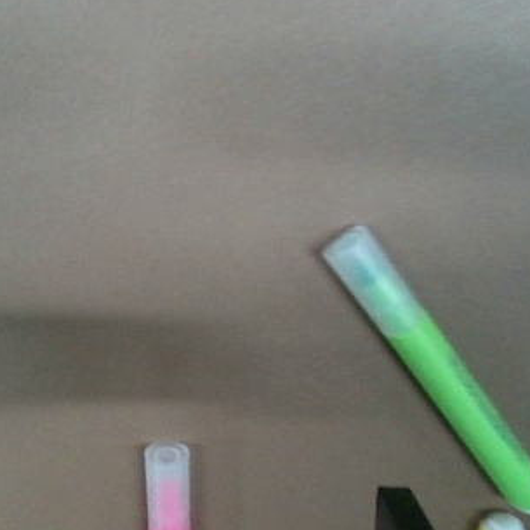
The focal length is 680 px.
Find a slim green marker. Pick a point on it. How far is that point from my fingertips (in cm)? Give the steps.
Where the fingertips would meet: at (178, 529), depth ≈ 16.4 cm
Slim green marker: at (357, 258), depth ≈ 21.1 cm
Ahead = object depth - fingertip depth = 21.1 - 16.4 = 4.7 cm
Right of the fingertips ≈ 5.3 cm
Down from the fingertips ≈ -6.8 cm
Total distance = √(ahead² + right² + down²) = √(4.7² + 5.3² + (-6.8)²) = 9.8 cm
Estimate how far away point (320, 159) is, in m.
0.206
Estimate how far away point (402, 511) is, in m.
0.137
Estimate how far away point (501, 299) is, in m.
0.225
